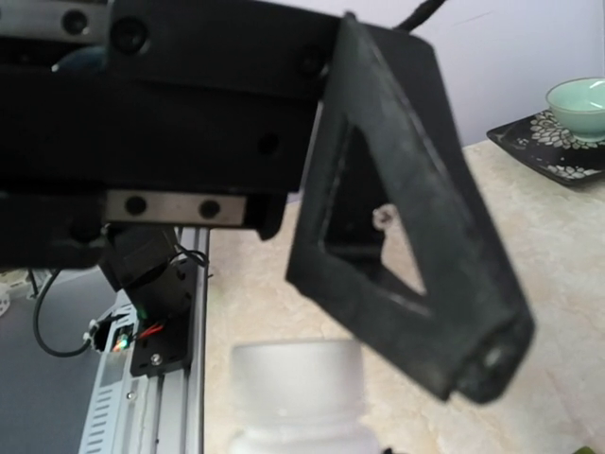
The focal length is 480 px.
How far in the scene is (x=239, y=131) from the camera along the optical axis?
0.114 meters

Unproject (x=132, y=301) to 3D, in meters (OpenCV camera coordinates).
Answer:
(-0.188, 0.084, 0.529)

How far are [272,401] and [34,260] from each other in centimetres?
6.6

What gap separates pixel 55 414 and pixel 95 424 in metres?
0.066

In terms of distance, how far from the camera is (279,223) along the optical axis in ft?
0.454

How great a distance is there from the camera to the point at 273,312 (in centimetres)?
52.2

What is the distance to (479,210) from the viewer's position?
0.063 m

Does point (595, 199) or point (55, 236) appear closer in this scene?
point (55, 236)

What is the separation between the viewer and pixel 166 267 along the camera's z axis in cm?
53.3

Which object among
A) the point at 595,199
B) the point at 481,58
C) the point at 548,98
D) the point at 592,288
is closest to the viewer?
the point at 592,288

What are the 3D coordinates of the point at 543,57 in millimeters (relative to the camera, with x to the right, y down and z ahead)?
(399, -276, 710)

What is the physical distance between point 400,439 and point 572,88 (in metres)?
0.557

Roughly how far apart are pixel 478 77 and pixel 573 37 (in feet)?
0.611

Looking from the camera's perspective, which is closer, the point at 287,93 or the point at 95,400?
the point at 287,93

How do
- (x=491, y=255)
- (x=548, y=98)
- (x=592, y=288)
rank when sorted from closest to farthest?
(x=491, y=255)
(x=592, y=288)
(x=548, y=98)

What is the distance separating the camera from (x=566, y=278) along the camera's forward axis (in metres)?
0.431

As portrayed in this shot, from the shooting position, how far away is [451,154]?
7.2 centimetres

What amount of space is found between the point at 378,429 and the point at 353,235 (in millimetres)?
302

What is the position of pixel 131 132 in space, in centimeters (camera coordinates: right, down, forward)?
(-3.7, -2.1, 10.4)

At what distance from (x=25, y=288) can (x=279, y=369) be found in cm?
79.3

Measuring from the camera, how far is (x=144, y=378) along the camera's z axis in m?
0.484

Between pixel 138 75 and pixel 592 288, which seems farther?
pixel 592 288

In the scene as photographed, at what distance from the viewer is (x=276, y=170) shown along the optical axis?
12.4cm
